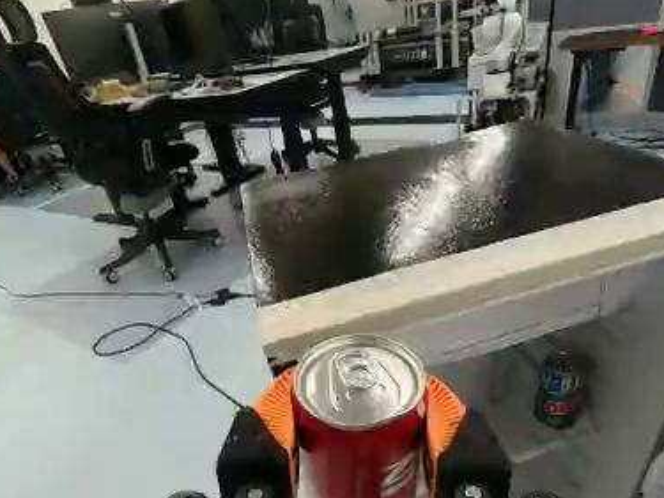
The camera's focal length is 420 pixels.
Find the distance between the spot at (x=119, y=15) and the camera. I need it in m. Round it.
2.6 m

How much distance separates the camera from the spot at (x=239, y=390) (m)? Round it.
1.4 m

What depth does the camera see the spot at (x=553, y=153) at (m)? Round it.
0.5 m

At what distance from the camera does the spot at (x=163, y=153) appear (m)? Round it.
2.1 m

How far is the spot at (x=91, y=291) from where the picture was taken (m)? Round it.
2.2 m

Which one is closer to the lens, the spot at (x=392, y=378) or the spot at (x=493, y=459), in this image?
the spot at (x=493, y=459)

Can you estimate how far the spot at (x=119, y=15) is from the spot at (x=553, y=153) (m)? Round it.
2.7 m

